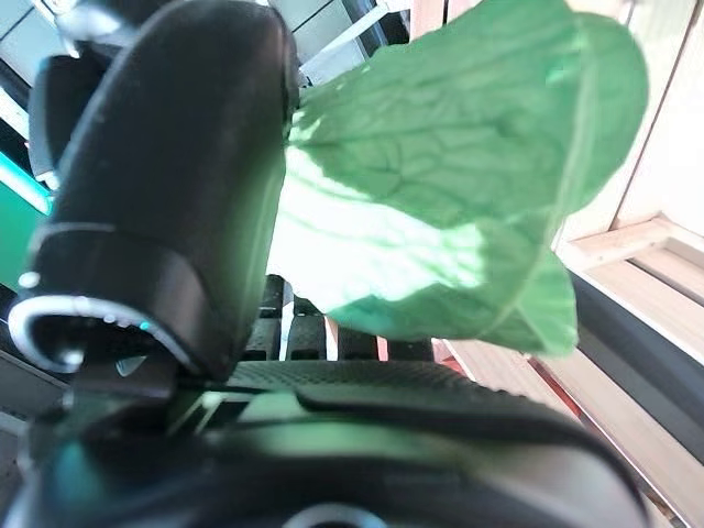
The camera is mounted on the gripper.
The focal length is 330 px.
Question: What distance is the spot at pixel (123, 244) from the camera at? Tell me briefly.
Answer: The range from the camera to the spot at pixel (123, 244) is 5.1 cm.

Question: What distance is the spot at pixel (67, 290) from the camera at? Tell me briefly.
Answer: The range from the camera to the spot at pixel (67, 290) is 4.9 cm.

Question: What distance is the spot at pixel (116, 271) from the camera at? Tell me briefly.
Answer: The range from the camera to the spot at pixel (116, 271) is 5.0 cm.

